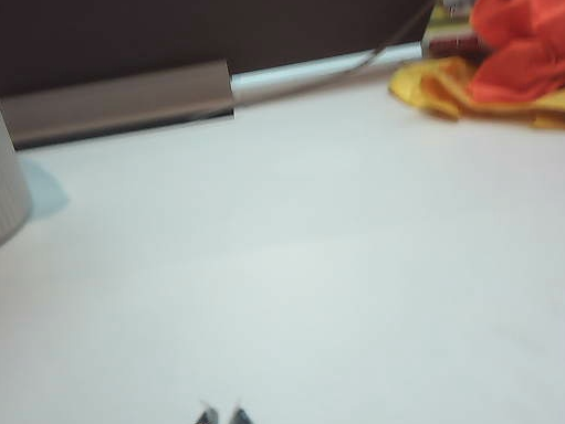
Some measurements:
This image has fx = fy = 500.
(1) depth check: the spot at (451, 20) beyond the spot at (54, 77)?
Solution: nope
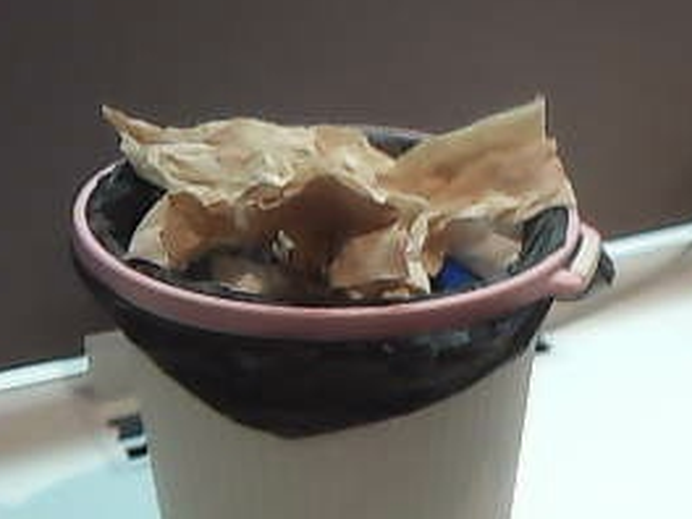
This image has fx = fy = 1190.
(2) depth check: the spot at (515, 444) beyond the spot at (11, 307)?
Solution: nope
